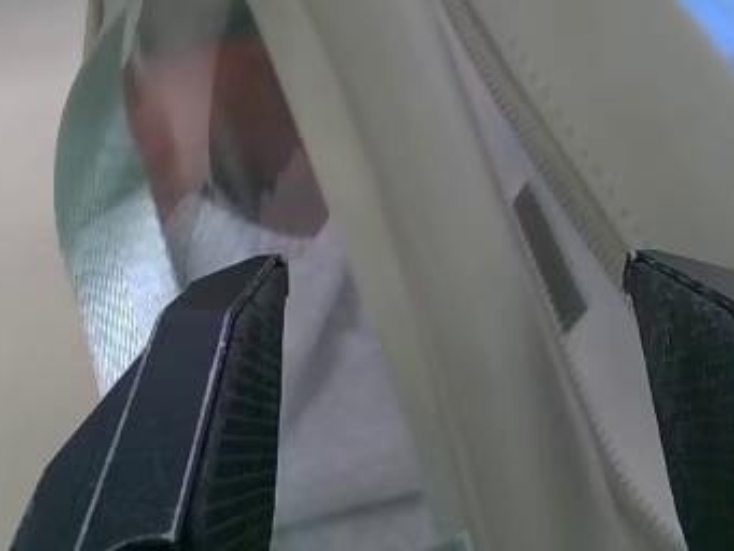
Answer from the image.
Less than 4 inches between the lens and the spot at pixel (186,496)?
yes
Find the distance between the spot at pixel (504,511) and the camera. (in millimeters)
approx. 91 millimeters
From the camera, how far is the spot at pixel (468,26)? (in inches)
approx. 4.9 inches
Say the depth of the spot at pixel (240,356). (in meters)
approx. 0.076 meters
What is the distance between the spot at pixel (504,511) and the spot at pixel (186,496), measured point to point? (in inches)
approx. 1.6 inches
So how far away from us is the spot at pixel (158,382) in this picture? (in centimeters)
approx. 7.2 centimeters
